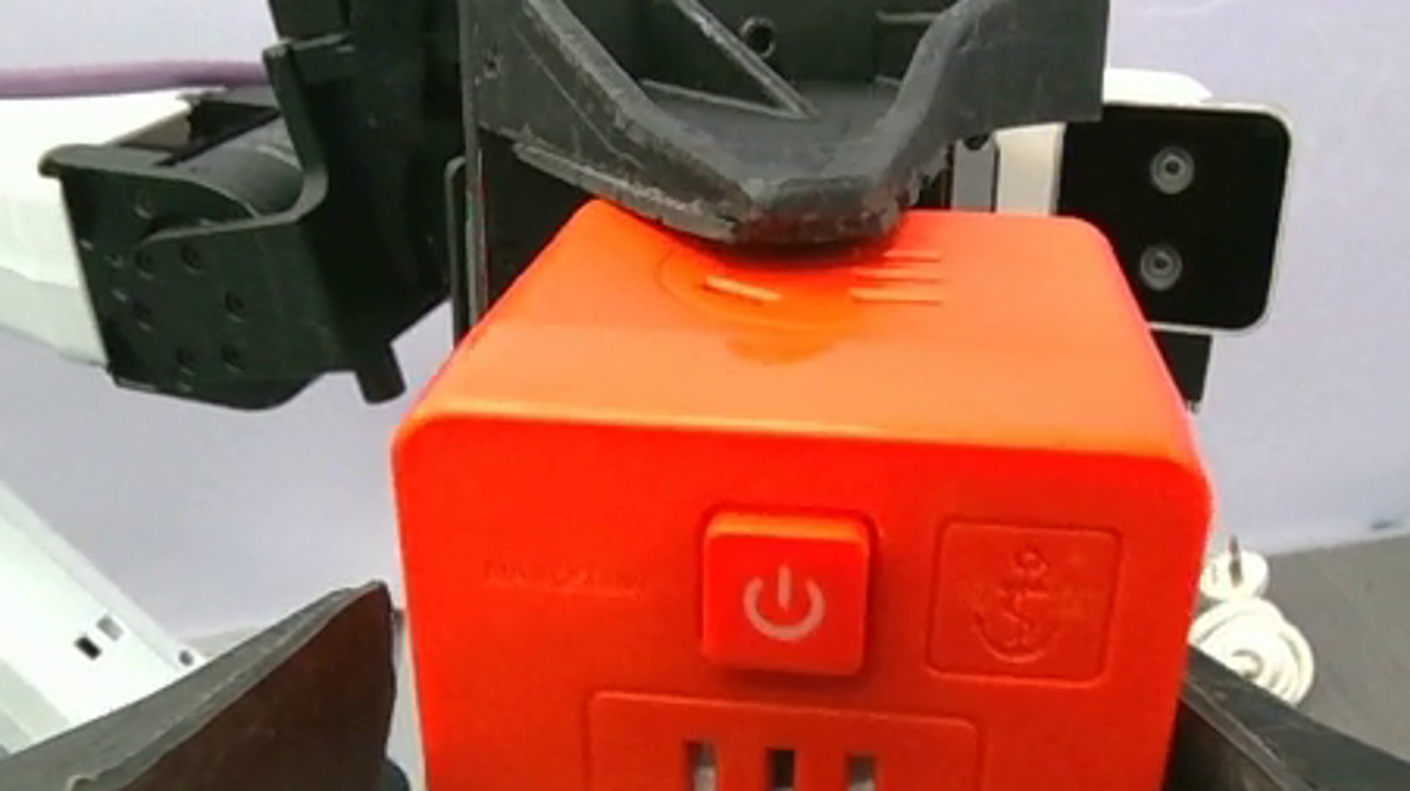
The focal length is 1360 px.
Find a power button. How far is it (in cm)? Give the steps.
Pixel: (783, 561)
Edges: (705, 591), (868, 597)
Span in the image = sqrt((868 - 705)^2 + (597 - 591)^2) = 163 px
Actual span ≈ 1.2 cm
Distance from the camera = focal length * actual span / span in the image = 1360 * 1.2 / 163 = 10.0 cm
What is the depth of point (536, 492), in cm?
10.0
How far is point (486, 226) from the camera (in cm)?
19.2
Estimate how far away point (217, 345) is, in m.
0.308
